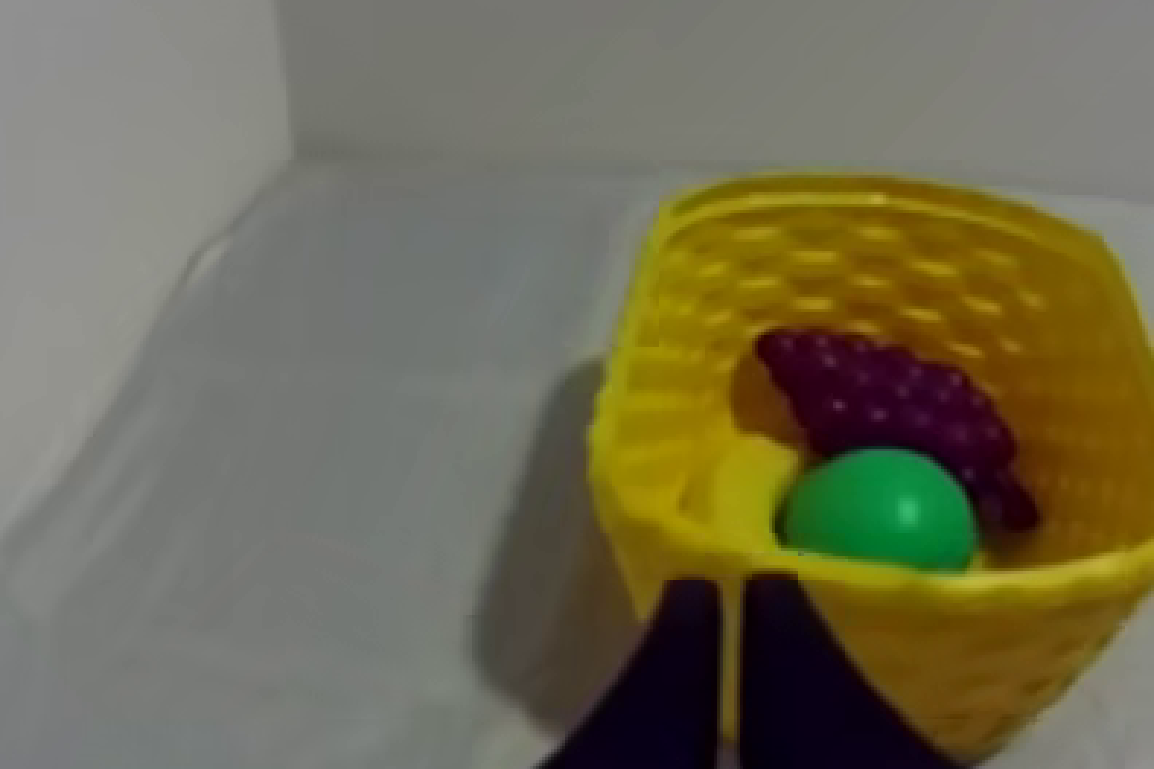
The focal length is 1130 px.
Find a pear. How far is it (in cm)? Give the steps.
Position in the image: (878, 508)
Opposite edges: (788, 494), (976, 518)
Size in pixels = sqrt((976 - 788)^2 + (518 - 494)^2) = 190 px
True size ≈ 6.8 cm
Depth = focal length * true size / size in pixels = 1130 * 6.8 / 190 = 40.4 cm
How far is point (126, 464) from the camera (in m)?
0.48
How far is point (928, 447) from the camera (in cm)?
44.2
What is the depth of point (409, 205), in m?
0.68
